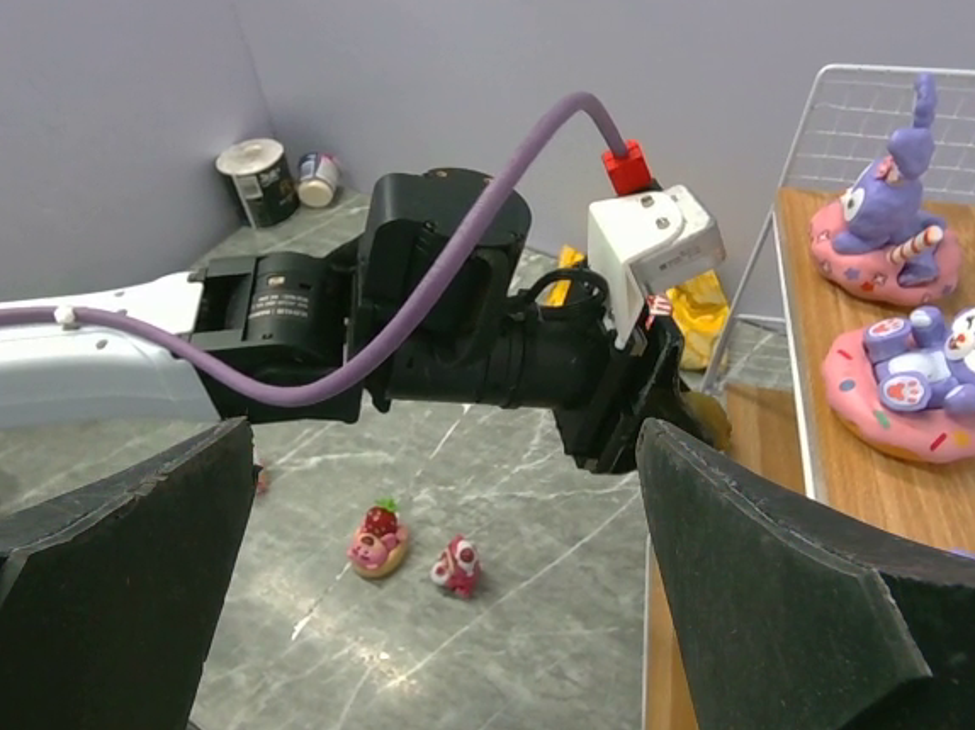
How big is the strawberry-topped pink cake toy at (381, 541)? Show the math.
Physical size ≈ 7.1 cm
Endpoints: (364, 577), (397, 510)
Apparent size = √((397 − 364)² + (577 − 510)²) = 75 px
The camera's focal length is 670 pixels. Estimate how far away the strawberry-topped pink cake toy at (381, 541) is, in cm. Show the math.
Depth = focal length × physical size ÷ apparent size = 670 × 7.1 ÷ 75 = 63.4 cm
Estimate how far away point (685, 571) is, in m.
0.117
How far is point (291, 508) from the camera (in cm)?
71.6
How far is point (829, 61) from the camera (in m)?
0.619
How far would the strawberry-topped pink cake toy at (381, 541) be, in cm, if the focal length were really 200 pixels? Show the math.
Depth = focal length × physical size ÷ apparent size = 200 × 7.1 ÷ 75 = 18.9 cm
